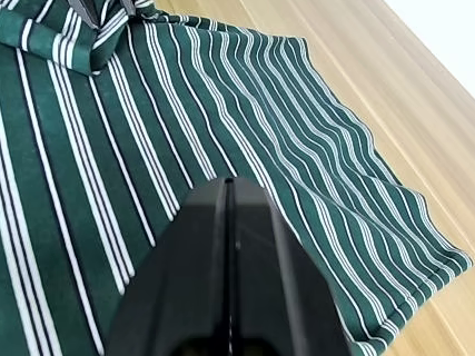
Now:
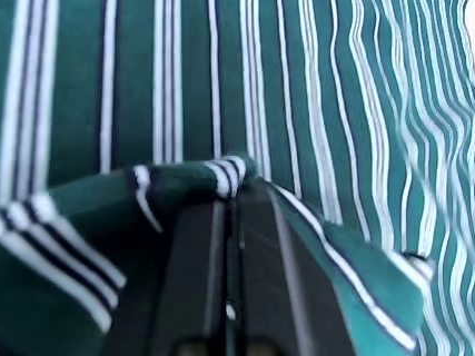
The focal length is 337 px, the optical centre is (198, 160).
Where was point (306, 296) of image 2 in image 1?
on the gripper
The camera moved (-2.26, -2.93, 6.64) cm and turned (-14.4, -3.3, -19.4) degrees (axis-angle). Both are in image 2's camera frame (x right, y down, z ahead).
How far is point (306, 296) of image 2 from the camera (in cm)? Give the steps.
Same point in image 1: it moves with the camera, so can't triangulate
Depth by eye ≈ 6.0 cm
